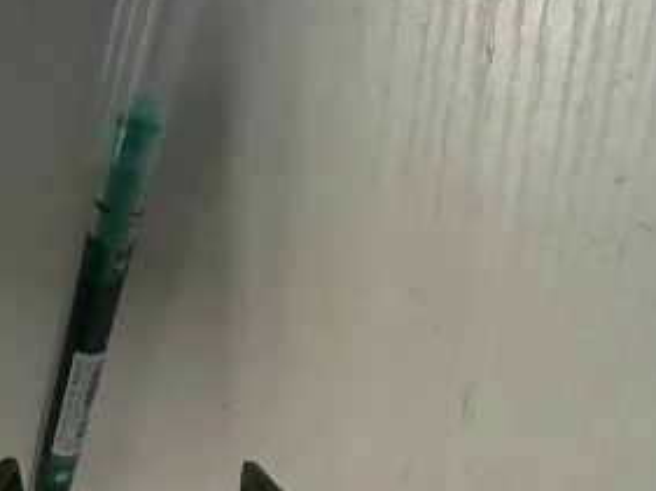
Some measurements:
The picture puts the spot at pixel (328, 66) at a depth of 174 mm.
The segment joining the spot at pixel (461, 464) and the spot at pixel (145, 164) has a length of 101 mm.
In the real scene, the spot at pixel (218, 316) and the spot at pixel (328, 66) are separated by 57 mm, point to point.
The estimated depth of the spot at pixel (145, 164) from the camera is 177 mm.
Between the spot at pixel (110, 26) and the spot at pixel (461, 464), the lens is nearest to the spot at pixel (110, 26).
